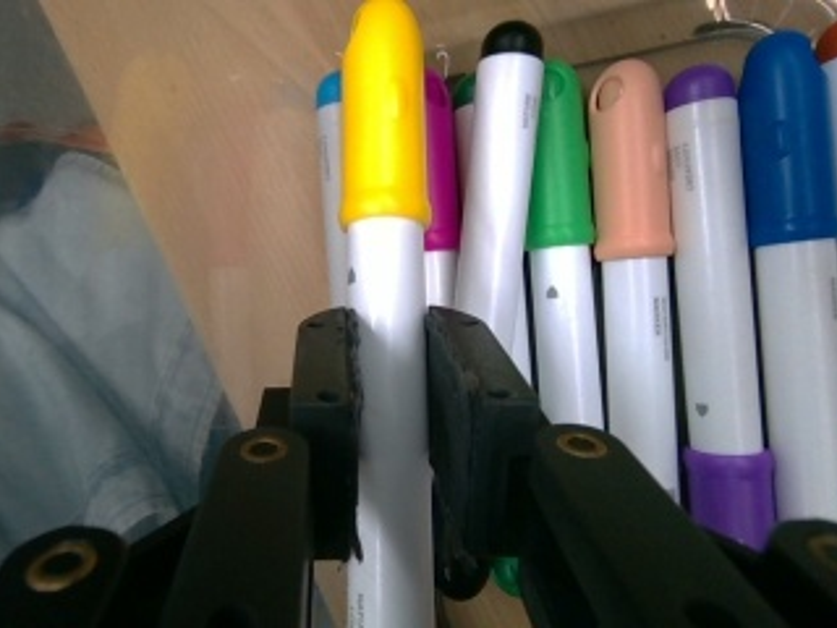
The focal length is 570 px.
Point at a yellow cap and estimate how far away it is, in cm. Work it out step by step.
Location: (385, 197)
Opposite edges: (343, 113), (425, 113)
Apparent span = 425 - 343 = 82 px
Real span ≈ 1.5 cm
Depth = focal length × real span / apparent span = 570 × 1.5 / 82 = 10.4 cm
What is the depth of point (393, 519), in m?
0.090
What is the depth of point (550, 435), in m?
0.071
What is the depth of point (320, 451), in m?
0.074
